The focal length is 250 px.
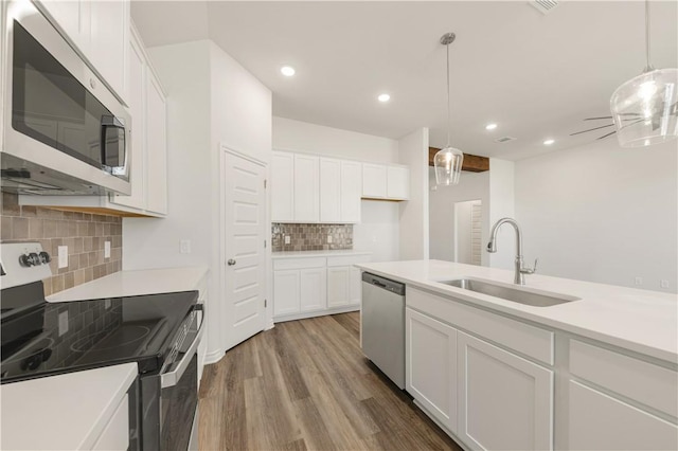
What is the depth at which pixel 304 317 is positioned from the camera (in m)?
3.62

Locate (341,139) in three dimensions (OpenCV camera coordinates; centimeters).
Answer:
(5, -153, 448)

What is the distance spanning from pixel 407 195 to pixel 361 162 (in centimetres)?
107

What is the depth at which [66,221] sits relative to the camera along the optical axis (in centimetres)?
147

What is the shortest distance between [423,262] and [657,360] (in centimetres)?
190

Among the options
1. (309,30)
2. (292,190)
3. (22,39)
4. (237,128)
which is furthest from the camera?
(292,190)

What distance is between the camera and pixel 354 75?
294cm

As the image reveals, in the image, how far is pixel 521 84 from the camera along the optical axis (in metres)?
3.08

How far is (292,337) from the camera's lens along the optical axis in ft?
9.70

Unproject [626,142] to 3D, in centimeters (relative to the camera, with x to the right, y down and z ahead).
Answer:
(178, -51, 156)

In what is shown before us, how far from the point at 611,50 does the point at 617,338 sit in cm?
322

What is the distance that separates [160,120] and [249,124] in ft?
3.00

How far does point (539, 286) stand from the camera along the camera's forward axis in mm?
1508

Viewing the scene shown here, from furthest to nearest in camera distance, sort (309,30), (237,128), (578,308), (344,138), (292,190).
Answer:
(344,138) > (292,190) > (237,128) > (309,30) > (578,308)

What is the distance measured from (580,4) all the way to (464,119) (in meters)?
2.09

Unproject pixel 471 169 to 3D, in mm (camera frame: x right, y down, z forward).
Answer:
(3252, -1360, 6184)

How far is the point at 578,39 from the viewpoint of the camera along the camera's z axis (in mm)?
2352

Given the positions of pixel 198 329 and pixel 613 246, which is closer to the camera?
pixel 198 329

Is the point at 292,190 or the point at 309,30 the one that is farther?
the point at 292,190

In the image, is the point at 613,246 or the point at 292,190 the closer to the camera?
the point at 292,190

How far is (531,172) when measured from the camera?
605cm

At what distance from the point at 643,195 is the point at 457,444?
5.57m

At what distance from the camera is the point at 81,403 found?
533 millimetres
